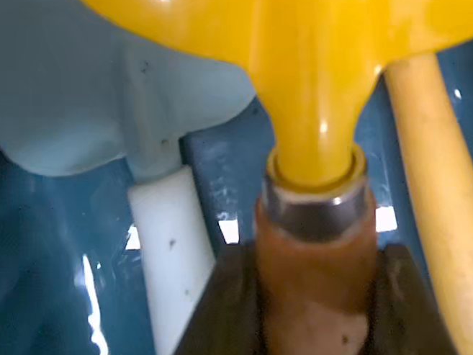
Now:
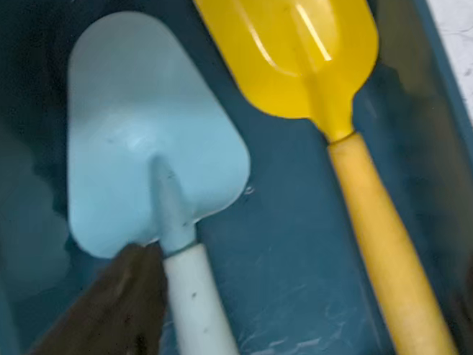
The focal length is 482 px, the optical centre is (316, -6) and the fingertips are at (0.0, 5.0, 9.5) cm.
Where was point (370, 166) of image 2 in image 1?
[440, 88]
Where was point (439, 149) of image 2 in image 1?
out of view
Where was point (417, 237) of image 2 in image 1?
out of view
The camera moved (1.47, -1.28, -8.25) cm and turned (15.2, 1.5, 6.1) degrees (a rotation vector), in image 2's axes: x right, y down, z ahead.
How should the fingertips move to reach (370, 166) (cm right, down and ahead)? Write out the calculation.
Same point in image 1: (440, 88)
Lens distortion: small
Corrected for the turn = (440, 88) rotated by (-15.2, -1.5, -6.1) degrees = (454, 215)
Shift in x = 454 − 370 = 84 px
Pixels from centre = 454 − 316 = 138 px
Depth = (focal length × move right − pixels from centre × move ahead) / shift = (482 × 1.47 − 138 × (-8.25)) / 84 = (708.54 − (-1138.5)) / 84 = 1847.04 / 84 = 22.0 cm
Right of the camera ≈ 2.5 cm
Down from the camera ≈ 7.3 cm
From the fingertips = (right, down, depth) − fingertips = (2.5, 7.3, 22.0) − (0.0, 5.0, 9.5) = (2.5, 2.3, 12.5) cm
If I closed now, would that point be between the fingertips? no
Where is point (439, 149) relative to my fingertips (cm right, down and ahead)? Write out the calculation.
Same point in image 1: out of view, so can't triangulate
Depth ≈ 20.9 cm
Right of the camera ≈ 5.3 cm
Down from the camera ≈ 6.3 cm
From the fingertips = (right, down, depth) − fingertips = (5.3, 6.3, 20.9) − (0.0, 5.0, 9.5) = (5.3, 1.3, 11.4) cm
If I closed now, would that point be between the fingertips? no
